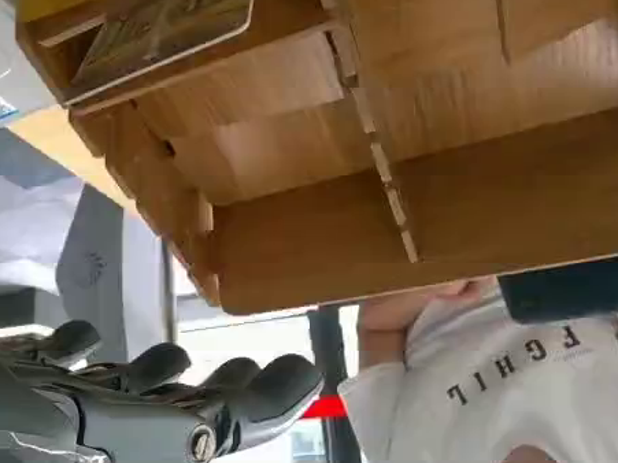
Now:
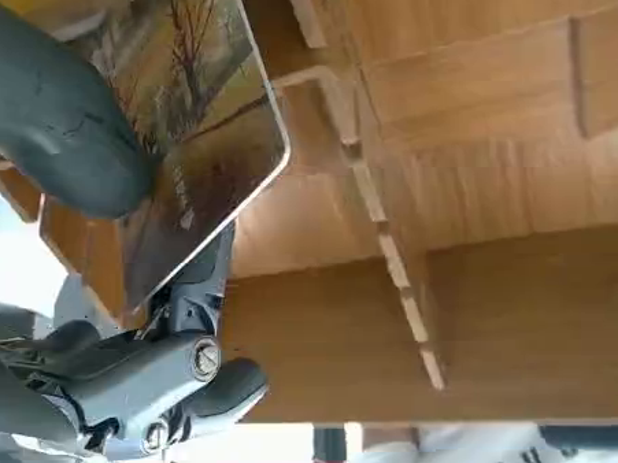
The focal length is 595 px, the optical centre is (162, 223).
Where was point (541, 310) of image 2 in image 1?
[490, 200]
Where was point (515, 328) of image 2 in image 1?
[470, 216]
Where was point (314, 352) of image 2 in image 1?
[313, 256]
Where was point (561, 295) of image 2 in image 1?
[504, 187]
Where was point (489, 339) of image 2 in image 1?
[451, 227]
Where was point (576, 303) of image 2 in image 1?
[516, 192]
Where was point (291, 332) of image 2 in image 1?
[292, 242]
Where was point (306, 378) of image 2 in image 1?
[308, 277]
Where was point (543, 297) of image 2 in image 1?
[490, 190]
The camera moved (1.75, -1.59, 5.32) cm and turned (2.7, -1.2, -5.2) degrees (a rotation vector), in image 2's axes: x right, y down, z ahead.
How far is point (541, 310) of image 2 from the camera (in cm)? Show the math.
Match in image 1: (490, 200)
Lens distortion: small
Corrected for the turn = (490, 200) rotated by (-2.7, 1.2, 5.2) degrees = (506, 259)
Shift in y = 259 - 310 = -51 px
Pixels from centre = 259 - 223 = 36 px
Depth = (focal length × move down - pixels from centre × move ahead) / shift = (595 × (-1.59) - 36 × 5.32) / (-51) = (-946.05 - 191.52) / (-51) = -1137.57 / (-51) = 22.3 cm
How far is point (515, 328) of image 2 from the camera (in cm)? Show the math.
Match in image 1: (470, 216)
Lens distortion: small
Corrected for the turn = (470, 216) rotated by (-2.7, 1.2, 5.2) degrees = (485, 273)
Shift in y = 273 - 328 = -55 px
Pixels from centre = 273 - 223 = 50 px
Depth = (focal length × move down - pixels from centre × move ahead) / shift = (595 × (-1.59) - 50 × 5.32) / (-55) = (-946.05 - 266) / (-55) = -1212.05 / (-55) = 22.0 cm
